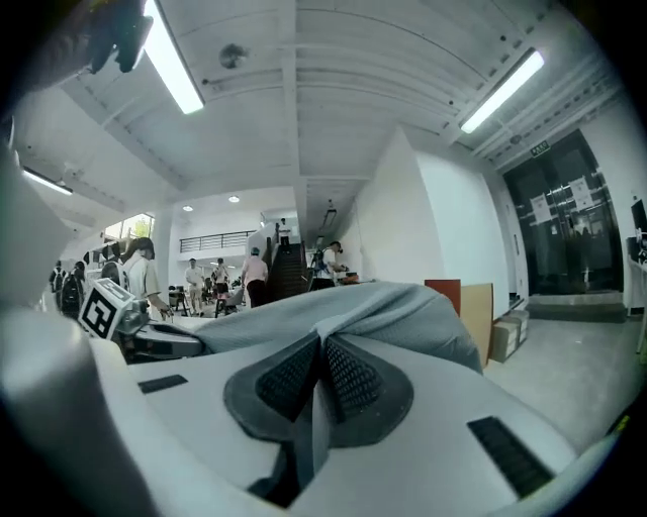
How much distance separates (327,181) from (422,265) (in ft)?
7.34

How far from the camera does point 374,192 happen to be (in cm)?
244.1

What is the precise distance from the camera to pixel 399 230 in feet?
6.13

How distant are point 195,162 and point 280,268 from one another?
15.467 feet

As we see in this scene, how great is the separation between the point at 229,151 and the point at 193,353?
2489 mm

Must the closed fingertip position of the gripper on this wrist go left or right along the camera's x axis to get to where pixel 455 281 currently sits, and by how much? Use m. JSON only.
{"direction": "right", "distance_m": 1.126}

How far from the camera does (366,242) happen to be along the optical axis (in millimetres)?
3017

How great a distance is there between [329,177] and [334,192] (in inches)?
34.14

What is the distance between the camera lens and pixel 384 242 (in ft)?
7.52

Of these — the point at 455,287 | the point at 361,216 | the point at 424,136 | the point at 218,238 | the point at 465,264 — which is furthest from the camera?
the point at 218,238

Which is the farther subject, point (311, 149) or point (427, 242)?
point (311, 149)

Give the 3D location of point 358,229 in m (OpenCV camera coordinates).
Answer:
(0.778, -0.625, 3.372)

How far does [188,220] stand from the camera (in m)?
6.88

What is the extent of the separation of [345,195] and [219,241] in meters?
7.28

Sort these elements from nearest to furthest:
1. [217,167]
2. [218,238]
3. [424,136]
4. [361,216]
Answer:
[424,136] → [217,167] → [361,216] → [218,238]

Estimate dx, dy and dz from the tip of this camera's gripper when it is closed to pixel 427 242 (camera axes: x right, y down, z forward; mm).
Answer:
(1080, -204, 1305)

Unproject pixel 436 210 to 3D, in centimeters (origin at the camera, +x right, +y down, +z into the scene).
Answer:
(112.2, -46.9, 129.3)

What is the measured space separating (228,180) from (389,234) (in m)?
2.69

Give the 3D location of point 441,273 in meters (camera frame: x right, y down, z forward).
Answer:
(1.120, 0.151, 1.248)

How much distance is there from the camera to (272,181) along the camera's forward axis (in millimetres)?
2214

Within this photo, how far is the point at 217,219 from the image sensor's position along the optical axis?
715.5cm

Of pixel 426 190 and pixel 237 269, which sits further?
pixel 237 269

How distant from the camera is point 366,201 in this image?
282.3 centimetres

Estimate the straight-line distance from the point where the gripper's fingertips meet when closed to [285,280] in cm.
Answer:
568.6

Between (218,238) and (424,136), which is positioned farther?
(218,238)

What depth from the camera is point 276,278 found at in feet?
18.42

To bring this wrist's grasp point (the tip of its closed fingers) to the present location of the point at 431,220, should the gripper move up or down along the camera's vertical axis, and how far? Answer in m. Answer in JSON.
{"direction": "up", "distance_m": 0.419}
